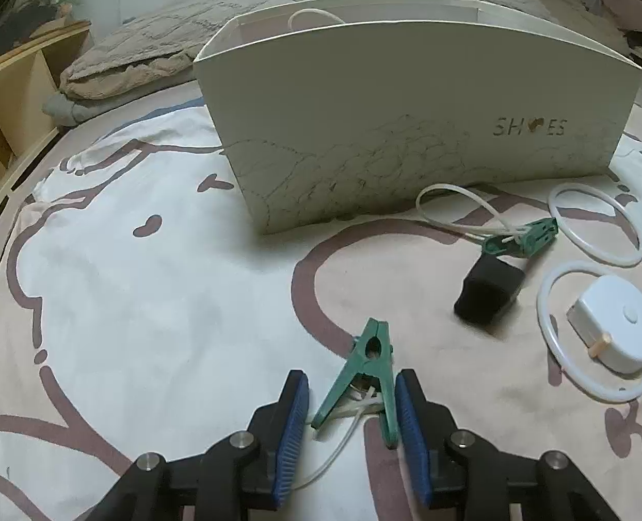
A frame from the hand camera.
### Point to a green clothes peg.
(371, 359)

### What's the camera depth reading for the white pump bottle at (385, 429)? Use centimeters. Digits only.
not in view

